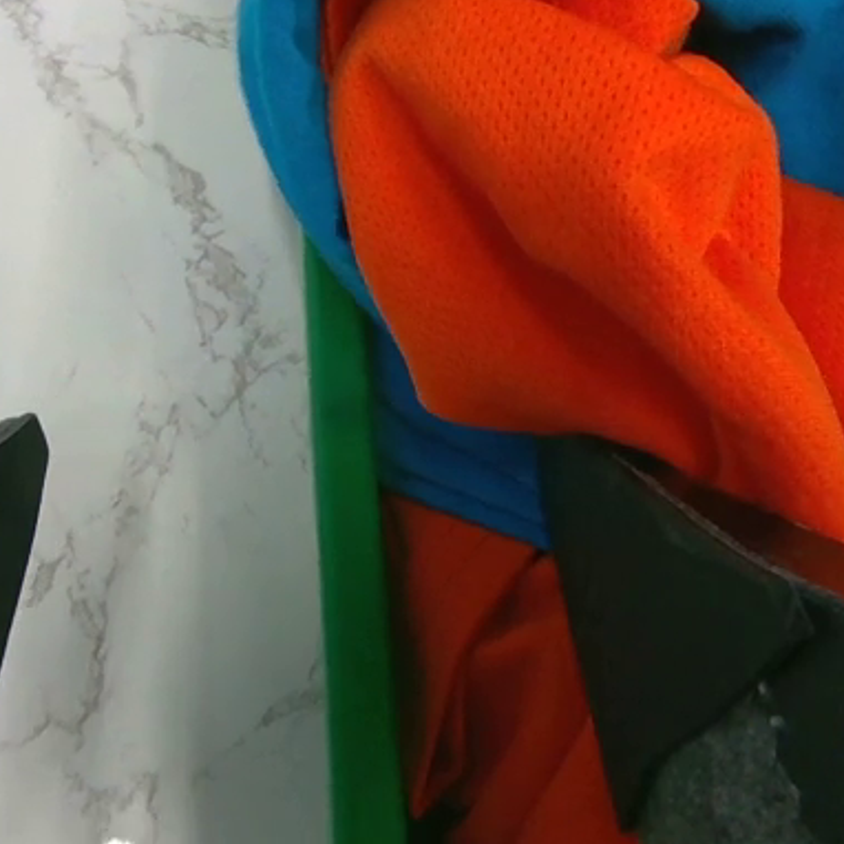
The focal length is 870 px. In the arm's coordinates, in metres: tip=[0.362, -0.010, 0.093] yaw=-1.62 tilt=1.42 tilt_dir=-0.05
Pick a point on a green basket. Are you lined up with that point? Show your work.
Green basket: at (370, 816)
Spot straight below the gripper: (277, 557)
Offset right in the image ≈ 0.017 m
Offset up in the image ≈ -0.057 m
Image right, in the arm's axes = (cos(yaw), sin(yaw)) = (cos(-1.62), sin(-1.62)) = (-0.049, -0.999)
Image up, in the arm's axes = (-sin(yaw), cos(yaw)) = (0.999, -0.049)
Move = offset right × image right + offset up × image up = 0.017 × (-0.049, -0.999) + (-0.057) × (0.999, -0.049) = (-0.058, -0.014) m
Target = tip + move = (0.362, -0.010) + (-0.058, -0.014) = (0.304, -0.024) m
Length of the move = √((-0.058)² + (-0.014)²) = 0.060 m
Lined up (within 0.02 m)? 0.060 ≥ 0.02, so no
